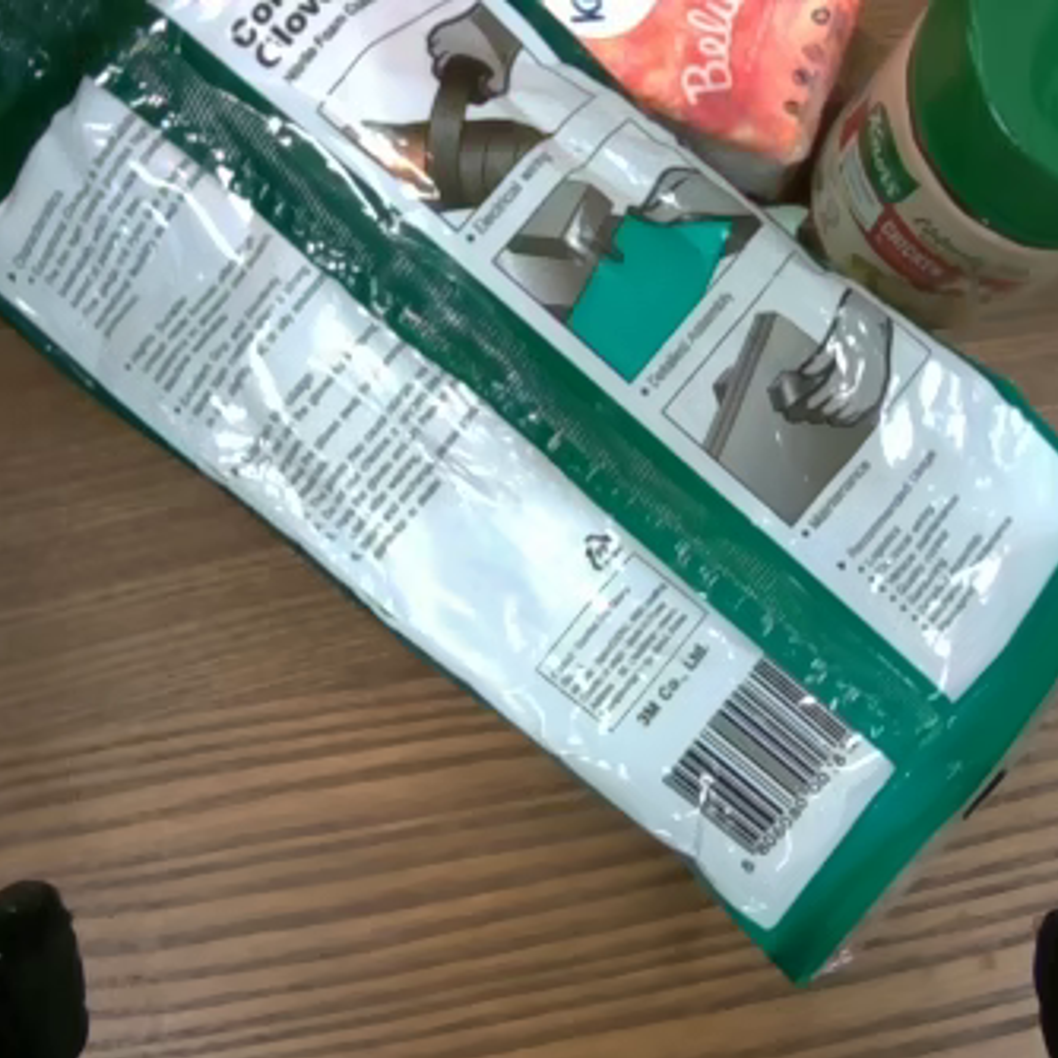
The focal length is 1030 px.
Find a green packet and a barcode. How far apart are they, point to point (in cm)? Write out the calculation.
Green packet: at (739, 536), depth ≈ 22.4 cm
Barcode: at (774, 742), depth ≈ 23.0 cm
Gap in the image plane ≈ 4.7 cm
Depth gap = 23.0 - 22.4 = 0.6 cm
Total distance = sqrt(gap in the image plane^2 + depth gap^2) = sqrt(4.7^2 + 0.6^2) = 4.7 cm
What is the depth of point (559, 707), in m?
0.227
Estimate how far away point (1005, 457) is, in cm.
23.3
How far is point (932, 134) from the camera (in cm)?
20.6
